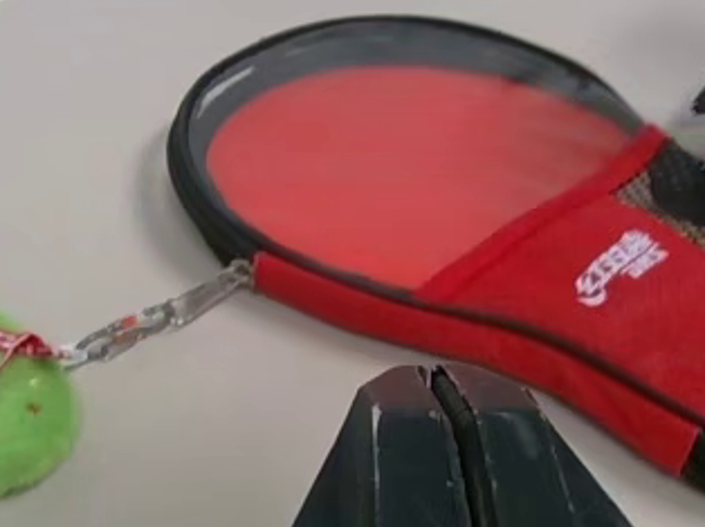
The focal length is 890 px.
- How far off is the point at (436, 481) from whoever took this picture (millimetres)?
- Approximately 68 millimetres.
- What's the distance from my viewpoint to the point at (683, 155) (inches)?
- Approximately 12.9 inches.
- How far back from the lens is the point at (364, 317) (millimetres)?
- Approximately 268 millimetres.
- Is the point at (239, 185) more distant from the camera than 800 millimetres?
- No.
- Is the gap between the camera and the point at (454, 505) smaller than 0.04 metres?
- No.
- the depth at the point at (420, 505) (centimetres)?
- Approximately 6.6 centimetres.
